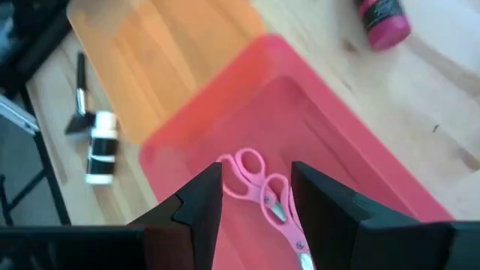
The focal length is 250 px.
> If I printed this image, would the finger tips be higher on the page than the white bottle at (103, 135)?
no
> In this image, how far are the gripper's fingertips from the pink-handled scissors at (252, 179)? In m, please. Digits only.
0.155
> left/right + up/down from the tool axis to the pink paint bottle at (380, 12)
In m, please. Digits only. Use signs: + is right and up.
+0.115, +0.081
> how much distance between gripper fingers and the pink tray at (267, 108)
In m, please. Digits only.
0.171
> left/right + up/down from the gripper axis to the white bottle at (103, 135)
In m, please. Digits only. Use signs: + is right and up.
-0.195, -0.063
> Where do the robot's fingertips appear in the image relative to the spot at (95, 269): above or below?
above
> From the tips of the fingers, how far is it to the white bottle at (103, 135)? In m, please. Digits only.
0.296
